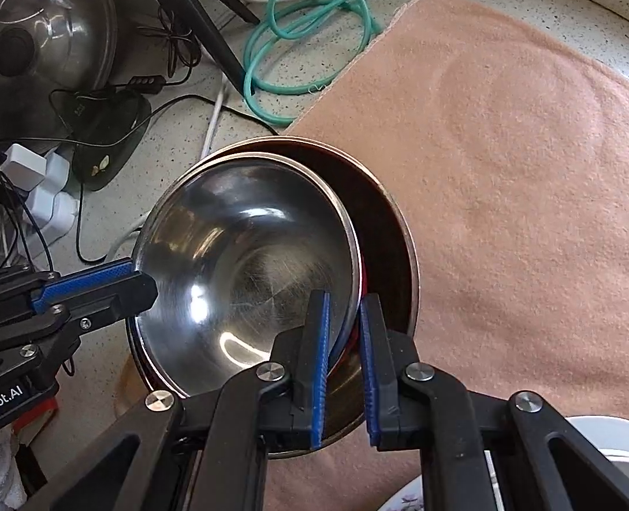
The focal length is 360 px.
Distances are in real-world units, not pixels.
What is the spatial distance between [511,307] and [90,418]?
37.8 cm

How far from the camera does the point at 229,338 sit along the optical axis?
0.17 meters

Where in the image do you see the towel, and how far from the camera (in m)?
[568, 171], 0.169 m

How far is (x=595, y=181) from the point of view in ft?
0.53

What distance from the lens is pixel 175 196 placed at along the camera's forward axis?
0.16 metres

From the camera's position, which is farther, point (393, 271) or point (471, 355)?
point (471, 355)

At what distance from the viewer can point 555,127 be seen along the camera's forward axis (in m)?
0.18

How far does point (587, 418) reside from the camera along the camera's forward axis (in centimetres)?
12.0

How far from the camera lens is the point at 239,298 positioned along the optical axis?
0.18 metres

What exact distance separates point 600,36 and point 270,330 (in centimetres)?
37.2

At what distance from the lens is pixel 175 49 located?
276 millimetres

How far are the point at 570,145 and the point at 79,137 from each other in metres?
0.50

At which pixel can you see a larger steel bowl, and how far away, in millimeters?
(394, 217), 130 millimeters

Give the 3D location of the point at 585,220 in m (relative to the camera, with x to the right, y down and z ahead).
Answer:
(0.154, -0.015, 0.160)

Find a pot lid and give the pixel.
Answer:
(19, 49)

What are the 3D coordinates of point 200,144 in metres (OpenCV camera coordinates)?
(-0.108, -0.101, 0.309)

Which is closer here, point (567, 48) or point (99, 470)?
point (99, 470)

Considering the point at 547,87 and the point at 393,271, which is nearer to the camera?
the point at 393,271

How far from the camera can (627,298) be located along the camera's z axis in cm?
14.2

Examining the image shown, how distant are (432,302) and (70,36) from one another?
1.701 feet
